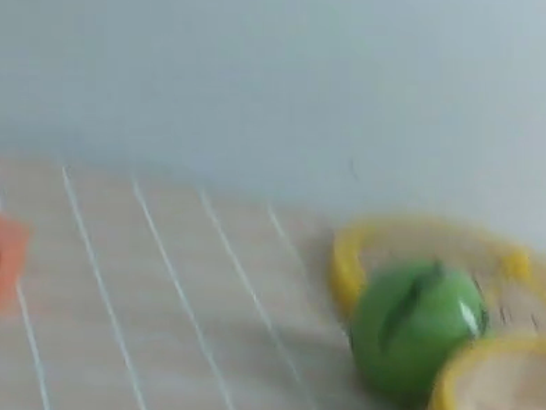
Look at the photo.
**Under 400 mm from the camera, point (x=192, y=198)?**
no

**Which is further into the scene, point (x=46, y=369) or point (x=507, y=36)?**
point (x=507, y=36)

**How far away does point (x=64, y=100) sit from the point where this was shot? Use millimetres.**
792 mm

**Need depth of point (x=511, y=31) from the camera. Use millimetres.**
841 mm

